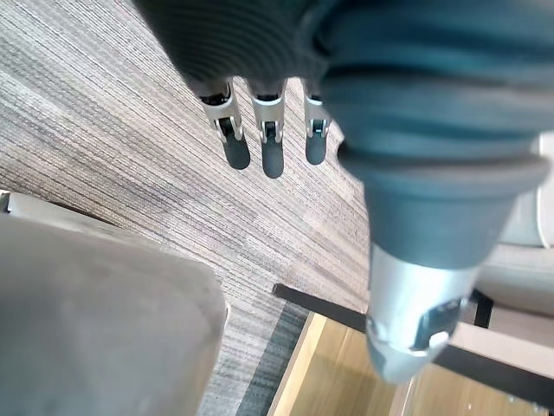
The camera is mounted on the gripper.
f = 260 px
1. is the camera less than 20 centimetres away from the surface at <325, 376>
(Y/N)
N
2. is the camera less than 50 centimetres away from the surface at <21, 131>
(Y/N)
Y
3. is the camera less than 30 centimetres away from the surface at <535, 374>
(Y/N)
Y
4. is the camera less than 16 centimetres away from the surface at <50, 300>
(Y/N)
Y
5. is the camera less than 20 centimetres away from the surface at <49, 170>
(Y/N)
N
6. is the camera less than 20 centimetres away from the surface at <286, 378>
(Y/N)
N
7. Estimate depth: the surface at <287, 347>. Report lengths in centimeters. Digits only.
51.1
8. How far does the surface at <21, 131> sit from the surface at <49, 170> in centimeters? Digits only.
5.0
